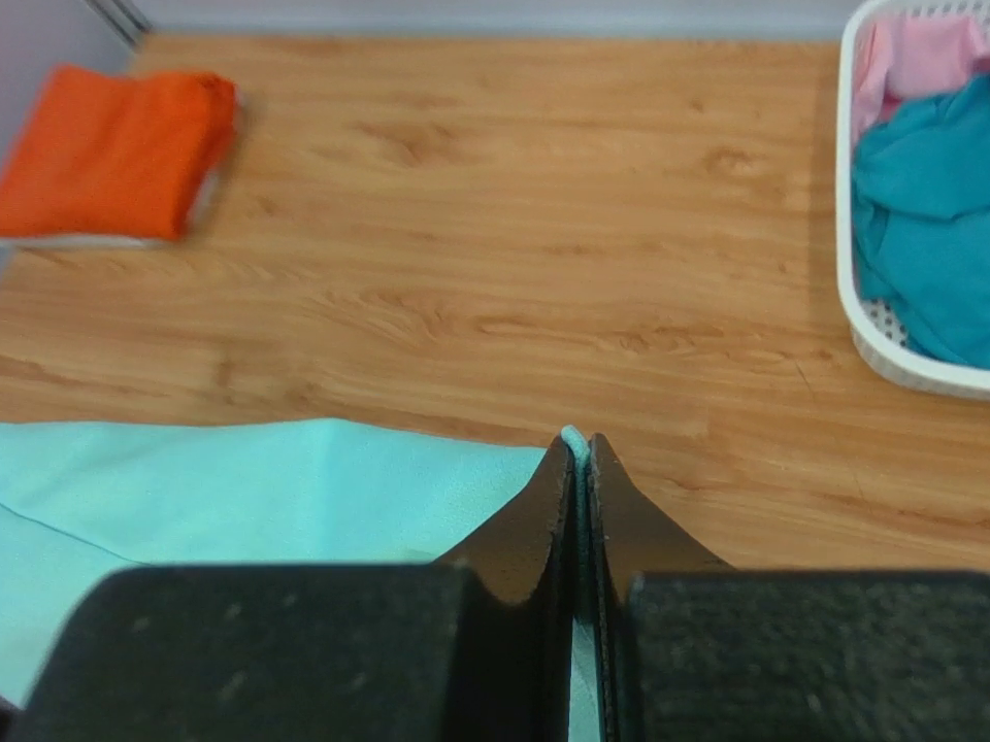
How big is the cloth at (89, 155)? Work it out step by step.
Physical size ≈ 19.4 cm
Edge pixels: (12, 151), (220, 162)
Size in the image = √((220 - 12)² + (162 - 151)²) = 208 px
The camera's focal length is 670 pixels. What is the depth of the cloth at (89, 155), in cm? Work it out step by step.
Depth = focal length · physical size / size in the image = 670 · 19.4 / 208 = 62.5 cm
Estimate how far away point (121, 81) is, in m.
0.678
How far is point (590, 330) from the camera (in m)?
0.553
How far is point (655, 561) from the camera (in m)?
0.081
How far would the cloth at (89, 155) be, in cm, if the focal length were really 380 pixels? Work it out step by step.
Depth = focal length · physical size / size in the image = 380 · 19.4 / 208 = 35.4 cm
